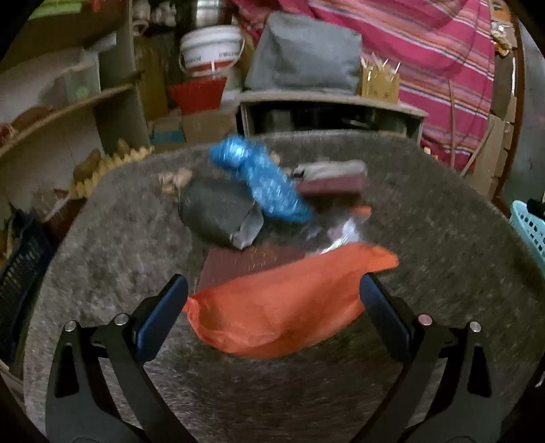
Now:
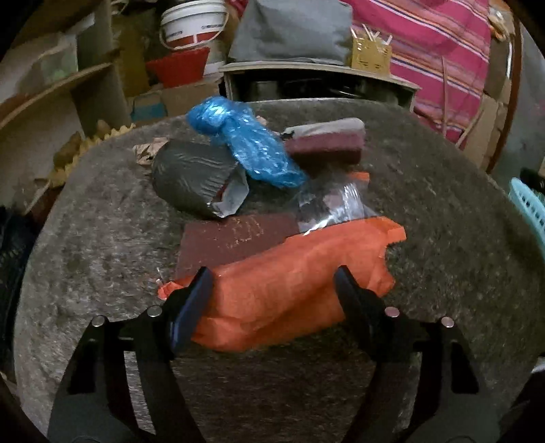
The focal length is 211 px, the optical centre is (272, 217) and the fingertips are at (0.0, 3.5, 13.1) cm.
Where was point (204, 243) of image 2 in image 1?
[224, 267]
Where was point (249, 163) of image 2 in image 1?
[264, 201]
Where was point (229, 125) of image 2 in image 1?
[247, 166]
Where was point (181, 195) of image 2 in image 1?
[205, 225]
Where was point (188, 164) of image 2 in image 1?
[212, 200]
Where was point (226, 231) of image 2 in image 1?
[244, 257]
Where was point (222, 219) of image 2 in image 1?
[241, 248]
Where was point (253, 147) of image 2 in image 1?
[268, 187]
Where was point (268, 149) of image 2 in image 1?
[280, 189]
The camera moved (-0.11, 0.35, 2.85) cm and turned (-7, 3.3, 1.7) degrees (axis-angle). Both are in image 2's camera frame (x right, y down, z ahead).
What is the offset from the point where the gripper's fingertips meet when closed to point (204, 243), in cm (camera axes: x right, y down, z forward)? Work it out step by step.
In image 1: (224, 267)
Lens distortion: small
With the camera's turn undone = (224, 267) rotated by (7, -3.3, -1.7) degrees = (213, 242)
Shift in x = 213 − 204 = 9 px, too small to triangulate
Depth by eye ≈ 14.0 cm
Right of the camera ≈ -4.7 cm
Down from the camera ≈ 1.8 cm
Offset = (right, down, depth) − fingertips = (-4.7, 1.8, 14.0) − (0.0, 3.5, 13.1) = (-4.7, -1.7, 0.9) cm
Would the fingertips close on that exact spot? maybe
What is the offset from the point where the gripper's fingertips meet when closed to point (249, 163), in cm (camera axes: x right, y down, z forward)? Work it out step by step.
In image 1: (264, 201)
Lens distortion: too large to triangulate
Depth by eye ≈ 14.7 cm
Right of the camera ≈ -1.7 cm
Down from the camera ≈ -3.9 cm
Offset = (right, down, depth) − fingertips = (-1.7, -3.9, 14.7) − (0.0, 3.5, 13.1) = (-1.7, -7.4, 1.6) cm
Would the fingertips close on that exact spot? no
